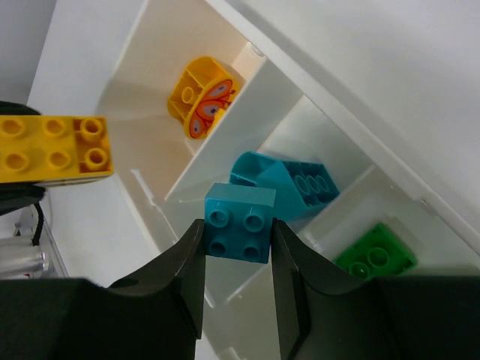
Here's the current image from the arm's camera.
**Split the photo with one vertical cut so the green brick @ 375,259 and the cyan brick @ 238,219 land in different parts: is the green brick @ 375,259 in the right or left part?
(A) right (B) left**
(A)

**In the image, which direction should the green brick @ 375,259 be nudged to increase its distance from the cyan brick @ 238,219, left or right?
(A) right (B) left**
(A)

